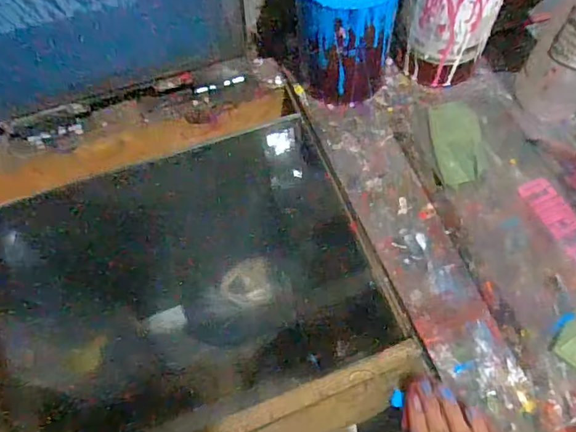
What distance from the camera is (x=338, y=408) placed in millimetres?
429

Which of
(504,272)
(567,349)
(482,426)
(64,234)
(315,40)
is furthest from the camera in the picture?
(64,234)

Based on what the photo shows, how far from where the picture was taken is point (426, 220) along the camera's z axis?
51.7 centimetres

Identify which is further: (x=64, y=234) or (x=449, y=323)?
(x=64, y=234)

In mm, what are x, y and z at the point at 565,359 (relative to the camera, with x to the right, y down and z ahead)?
(270, 140, 428)

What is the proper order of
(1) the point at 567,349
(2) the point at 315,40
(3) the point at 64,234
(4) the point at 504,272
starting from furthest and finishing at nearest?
(3) the point at 64,234, (2) the point at 315,40, (4) the point at 504,272, (1) the point at 567,349

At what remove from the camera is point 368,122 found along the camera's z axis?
0.58m

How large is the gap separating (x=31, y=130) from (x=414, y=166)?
433 mm

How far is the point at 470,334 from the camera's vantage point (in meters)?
0.45

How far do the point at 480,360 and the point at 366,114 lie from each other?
31.7 centimetres

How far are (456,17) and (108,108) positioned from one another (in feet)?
1.32

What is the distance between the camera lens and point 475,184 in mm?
528

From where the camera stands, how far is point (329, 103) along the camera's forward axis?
59.9 centimetres

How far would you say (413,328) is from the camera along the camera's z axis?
0.46 metres

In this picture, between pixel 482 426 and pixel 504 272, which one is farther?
pixel 504 272

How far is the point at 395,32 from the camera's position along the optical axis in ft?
2.02

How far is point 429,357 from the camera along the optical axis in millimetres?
443

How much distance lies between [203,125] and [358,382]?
38.2 centimetres

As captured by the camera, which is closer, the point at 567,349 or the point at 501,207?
the point at 567,349

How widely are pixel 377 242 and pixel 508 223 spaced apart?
0.473 feet

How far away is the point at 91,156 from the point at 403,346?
442mm

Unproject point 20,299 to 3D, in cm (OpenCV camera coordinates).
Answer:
(-28.9, 9.3, 53.7)

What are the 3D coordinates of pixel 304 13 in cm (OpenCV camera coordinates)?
(1.9, -20.8, 52.0)
